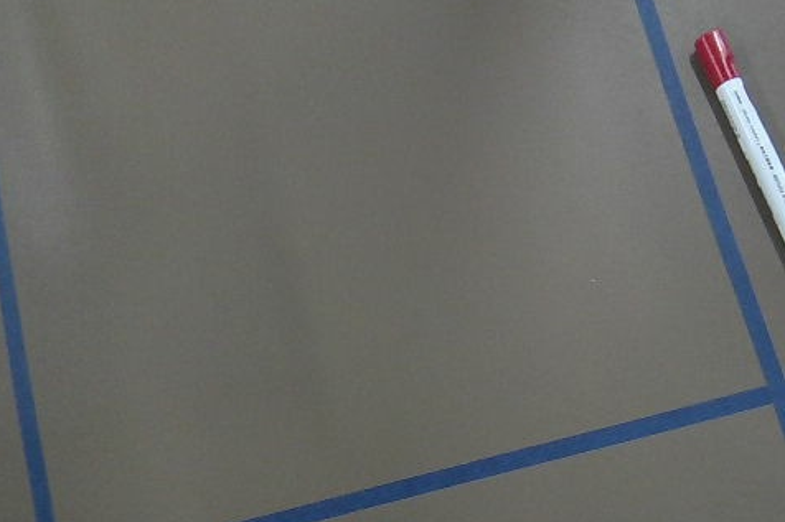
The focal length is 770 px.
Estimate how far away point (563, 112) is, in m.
0.438
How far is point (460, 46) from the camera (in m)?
0.448
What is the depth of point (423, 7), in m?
0.453
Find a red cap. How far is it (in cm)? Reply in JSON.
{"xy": [714, 50], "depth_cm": 42.8}
